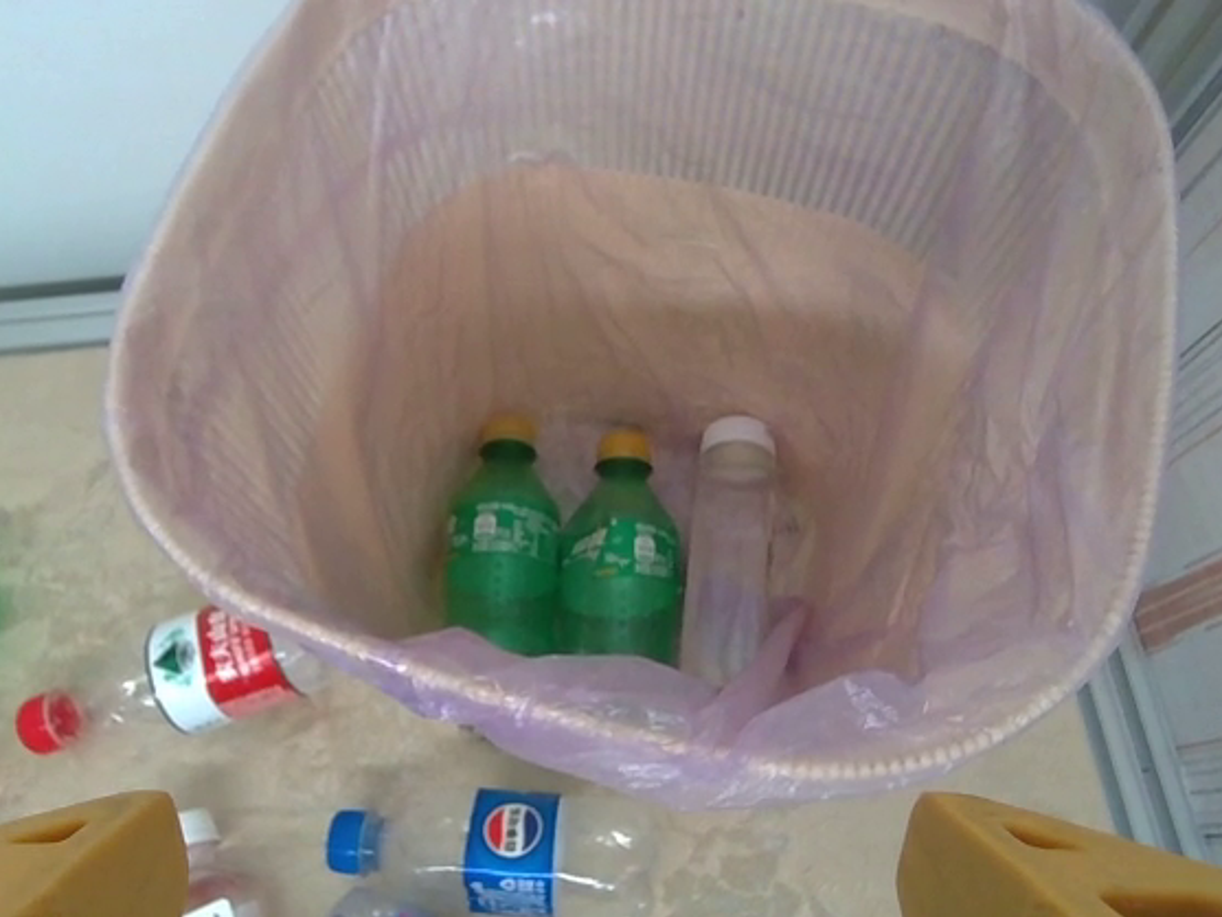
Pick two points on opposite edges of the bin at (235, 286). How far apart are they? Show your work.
True size ~ 24.3 cm
Opposite edges: (108, 404), (1166, 404)
Size in the image = 1166 - 108 = 1058 px
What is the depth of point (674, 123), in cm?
31.7
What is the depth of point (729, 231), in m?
0.355
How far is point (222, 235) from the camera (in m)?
0.242
